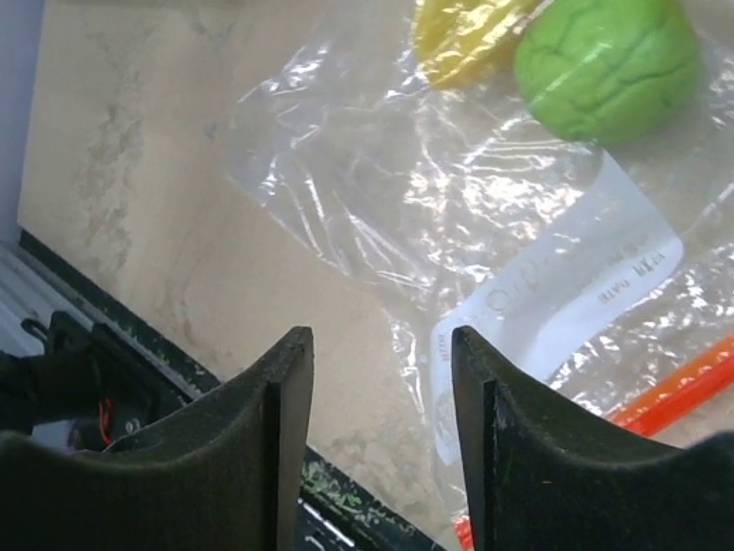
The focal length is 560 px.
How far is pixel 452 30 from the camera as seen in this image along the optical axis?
25.8 centimetres

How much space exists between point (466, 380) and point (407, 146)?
0.716 ft

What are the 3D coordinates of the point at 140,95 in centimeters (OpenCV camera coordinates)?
(-20.3, -16.1, 50.1)

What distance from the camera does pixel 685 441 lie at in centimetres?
23.7

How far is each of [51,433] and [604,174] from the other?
602 mm

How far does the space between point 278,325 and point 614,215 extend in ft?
0.816

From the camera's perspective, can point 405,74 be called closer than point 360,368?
Yes

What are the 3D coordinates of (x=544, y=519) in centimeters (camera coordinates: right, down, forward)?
(2.2, 3.0, 6.8)

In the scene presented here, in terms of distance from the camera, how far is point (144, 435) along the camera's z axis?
8.0cm

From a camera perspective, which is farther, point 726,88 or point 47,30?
point 47,30

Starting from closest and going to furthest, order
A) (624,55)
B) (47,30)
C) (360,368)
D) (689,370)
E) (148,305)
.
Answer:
(624,55) < (689,370) < (360,368) < (148,305) < (47,30)

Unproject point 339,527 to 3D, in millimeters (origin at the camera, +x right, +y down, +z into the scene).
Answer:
(-18, 165, 362)

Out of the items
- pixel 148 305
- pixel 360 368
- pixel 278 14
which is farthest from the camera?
pixel 148 305

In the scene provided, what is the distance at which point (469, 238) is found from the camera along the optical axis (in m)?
0.301

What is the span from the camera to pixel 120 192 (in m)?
0.525

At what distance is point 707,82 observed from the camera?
9.02 inches

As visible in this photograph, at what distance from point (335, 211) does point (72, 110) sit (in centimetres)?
38.4

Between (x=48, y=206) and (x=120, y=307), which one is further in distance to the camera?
(x=48, y=206)

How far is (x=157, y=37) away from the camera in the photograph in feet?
1.584

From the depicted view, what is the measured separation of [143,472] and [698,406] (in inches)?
9.69

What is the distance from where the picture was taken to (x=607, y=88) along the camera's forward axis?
0.657 feet

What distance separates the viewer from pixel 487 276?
0.294 metres

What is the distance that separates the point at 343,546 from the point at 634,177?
0.924 feet
